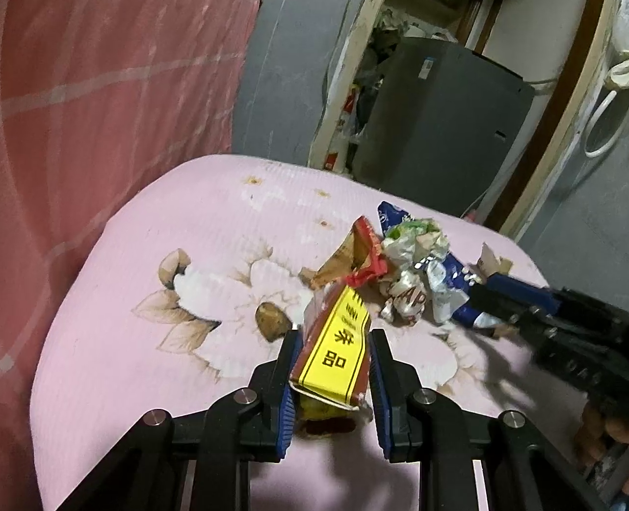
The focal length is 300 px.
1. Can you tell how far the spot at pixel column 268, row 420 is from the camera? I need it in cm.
7.0
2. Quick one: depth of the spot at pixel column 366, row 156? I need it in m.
1.422
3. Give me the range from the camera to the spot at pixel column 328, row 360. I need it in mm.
92
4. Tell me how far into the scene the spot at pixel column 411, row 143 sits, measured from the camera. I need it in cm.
103.8
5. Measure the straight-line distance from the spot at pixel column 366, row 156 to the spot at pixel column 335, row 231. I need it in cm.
128.9
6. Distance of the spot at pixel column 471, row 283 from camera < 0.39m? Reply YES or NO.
YES.
